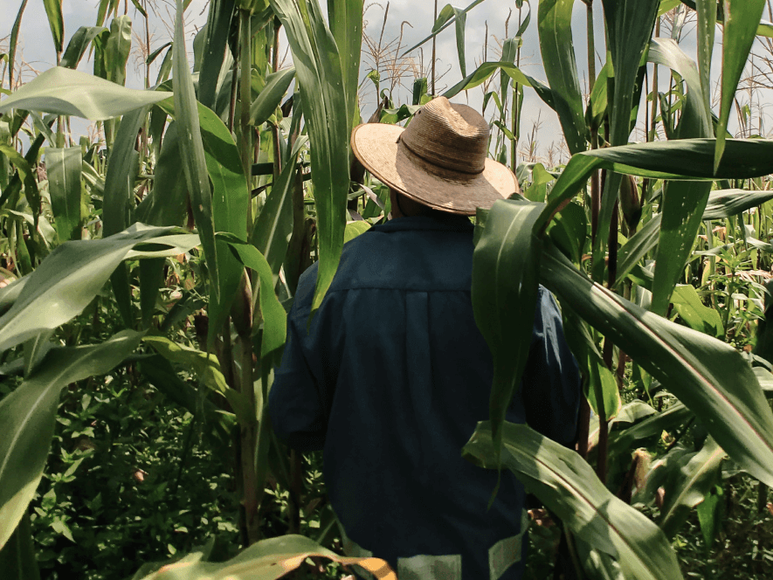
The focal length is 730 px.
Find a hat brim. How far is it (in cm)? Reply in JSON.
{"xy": [424, 180], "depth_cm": 144.5}
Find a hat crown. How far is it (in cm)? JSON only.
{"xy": [448, 136], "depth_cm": 142.9}
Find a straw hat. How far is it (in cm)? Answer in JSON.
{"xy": [436, 158], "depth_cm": 145.3}
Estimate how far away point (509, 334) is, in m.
0.896
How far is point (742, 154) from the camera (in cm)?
85.2
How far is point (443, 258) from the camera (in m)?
1.378
